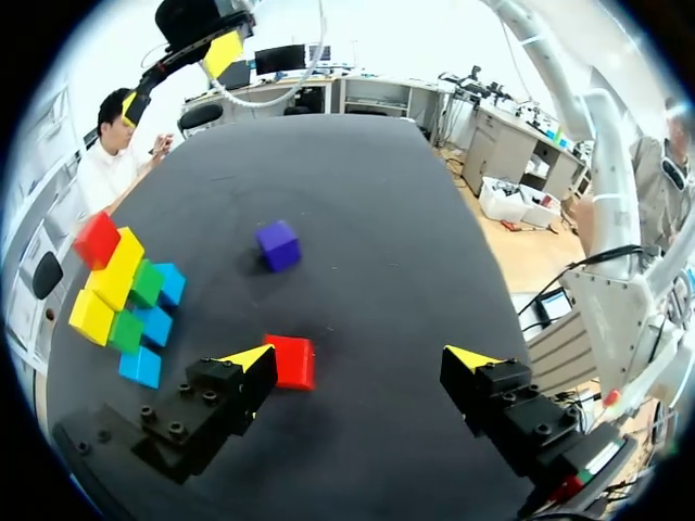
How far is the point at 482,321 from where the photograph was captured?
0.609 ft

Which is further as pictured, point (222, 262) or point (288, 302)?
point (222, 262)

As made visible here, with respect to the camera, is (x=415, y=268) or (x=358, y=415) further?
(x=415, y=268)

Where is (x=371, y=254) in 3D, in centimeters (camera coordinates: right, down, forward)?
(1.4, -1.1, 22.8)

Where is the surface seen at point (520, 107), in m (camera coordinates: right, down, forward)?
(2.005, -1.943, 1.762)

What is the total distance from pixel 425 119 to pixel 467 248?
2853 mm

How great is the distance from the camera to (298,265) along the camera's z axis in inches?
8.36

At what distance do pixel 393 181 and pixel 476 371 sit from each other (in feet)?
0.966

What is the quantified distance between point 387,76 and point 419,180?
8.145 ft

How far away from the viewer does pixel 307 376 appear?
0.129m

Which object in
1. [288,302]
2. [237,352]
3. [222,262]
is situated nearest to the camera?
[237,352]

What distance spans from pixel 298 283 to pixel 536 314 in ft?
2.976

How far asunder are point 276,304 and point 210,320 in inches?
2.58

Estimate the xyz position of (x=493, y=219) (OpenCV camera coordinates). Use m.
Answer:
(1.080, -0.364, 1.570)

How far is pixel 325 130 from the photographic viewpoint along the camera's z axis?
44.7 centimetres

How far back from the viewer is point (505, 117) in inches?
49.33

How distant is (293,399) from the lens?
13.8 cm

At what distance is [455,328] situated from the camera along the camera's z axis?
0.181 m

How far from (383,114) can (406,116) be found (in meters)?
0.314

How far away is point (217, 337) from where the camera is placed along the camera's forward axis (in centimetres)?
16.0

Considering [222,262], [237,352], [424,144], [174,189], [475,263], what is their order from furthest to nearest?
[424,144] → [174,189] → [475,263] → [222,262] → [237,352]

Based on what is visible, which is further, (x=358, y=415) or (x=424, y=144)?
(x=424, y=144)

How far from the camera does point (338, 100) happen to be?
6.723 ft
